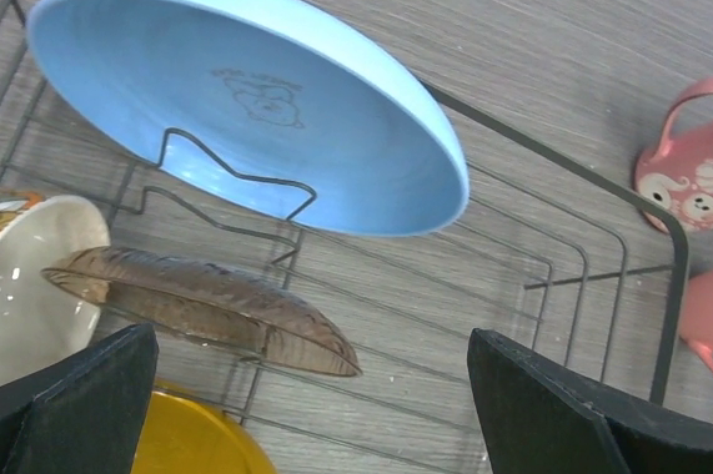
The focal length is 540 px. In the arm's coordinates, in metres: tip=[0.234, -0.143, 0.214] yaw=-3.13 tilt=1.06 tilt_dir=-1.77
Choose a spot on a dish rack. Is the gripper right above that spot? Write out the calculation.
Dish rack: pixel (527, 272)
Going straight down, the gripper lands at: (198, 353)
Offset right in the picture: about 0.252 m
Offset up in the picture: about 0.063 m
Picture right, in the arm's axes = (cos(yaw), sin(yaw)) = (cos(-3.13), sin(-3.13)) = (-1.000, -0.012)
Picture up, in the arm's axes = (-sin(yaw), cos(yaw)) = (0.012, -1.000)
Move = offset right * picture right + offset up * picture up = 0.252 * (-1.000, -0.012) + 0.063 * (0.012, -1.000) = (-0.251, -0.066) m
Target = tip + move = (0.234, -0.143) + (-0.251, -0.066) = (-0.017, -0.209) m
Length of the move = sqrt((-0.251)^2 + (-0.066)^2) = 0.260 m
Lined up (within 0.02 m)? 0.260 >= 0.02, so no
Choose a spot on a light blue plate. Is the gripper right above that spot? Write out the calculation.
Light blue plate: pixel (207, 56)
Going straight down, the gripper lands at: (198, 353)
Offset right in the picture: about -0.019 m
Offset up in the picture: about 0.123 m
Picture right, in the arm's axes = (cos(yaw), sin(yaw)) = (cos(-3.13), sin(-3.13)) = (-1.000, -0.012)
Picture up, in the arm's axes = (-sin(yaw), cos(yaw)) = (0.012, -1.000)
Move = offset right * picture right + offset up * picture up = -0.019 * (-1.000, -0.012) + 0.123 * (0.012, -1.000) = (0.020, -0.123) m
Target = tip + move = (0.234, -0.143) + (0.020, -0.123) = (0.254, -0.266) m
Length of the move = sqrt(0.020^2 + (-0.123)^2) = 0.125 m
Lined up (within 0.02 m)? 0.125 >= 0.02, so no
